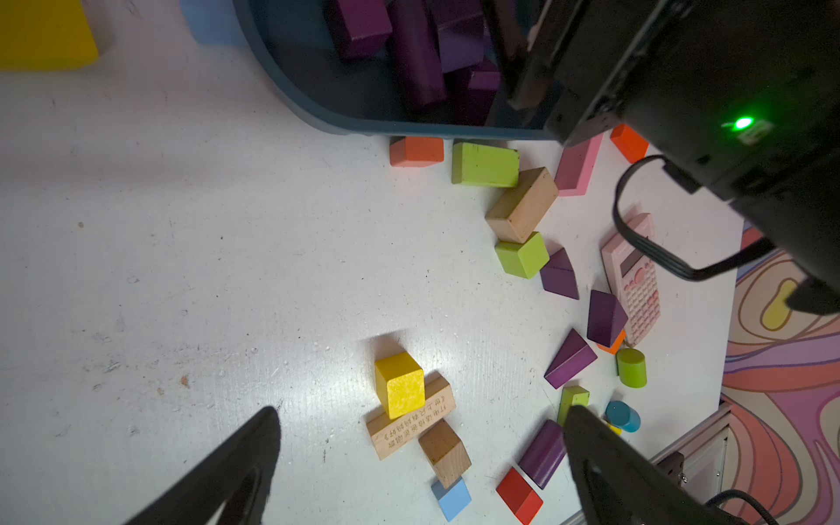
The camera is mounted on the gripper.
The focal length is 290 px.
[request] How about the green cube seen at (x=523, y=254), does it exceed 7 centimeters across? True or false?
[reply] false
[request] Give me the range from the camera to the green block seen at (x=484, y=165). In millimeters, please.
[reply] 237 millimeters
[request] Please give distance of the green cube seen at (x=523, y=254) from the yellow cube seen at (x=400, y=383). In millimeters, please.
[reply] 139 millimeters
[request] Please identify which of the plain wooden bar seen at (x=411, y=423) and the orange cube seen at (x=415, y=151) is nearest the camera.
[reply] the orange cube
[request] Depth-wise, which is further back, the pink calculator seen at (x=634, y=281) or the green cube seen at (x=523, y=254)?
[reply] the pink calculator
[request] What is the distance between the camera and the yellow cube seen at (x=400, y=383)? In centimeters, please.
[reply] 21.1 centimeters
